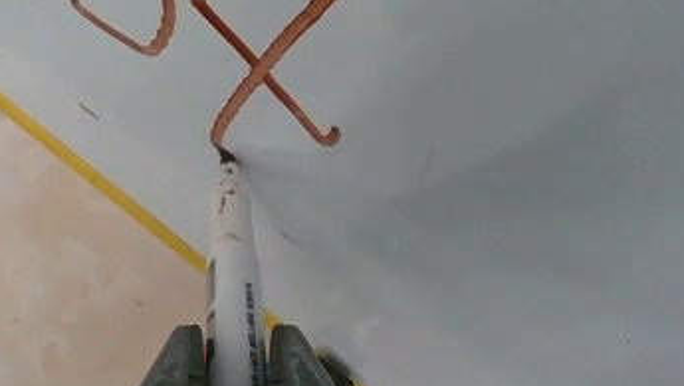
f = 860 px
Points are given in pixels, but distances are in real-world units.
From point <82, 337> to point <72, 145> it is 2.7 inches.
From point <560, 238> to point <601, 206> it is 0.5 inches.
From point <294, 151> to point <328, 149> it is 0.4 inches.
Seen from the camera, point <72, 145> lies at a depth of 8.9 inches.
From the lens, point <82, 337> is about 10.2 inches away.
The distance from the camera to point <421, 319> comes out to 8.3 inches.
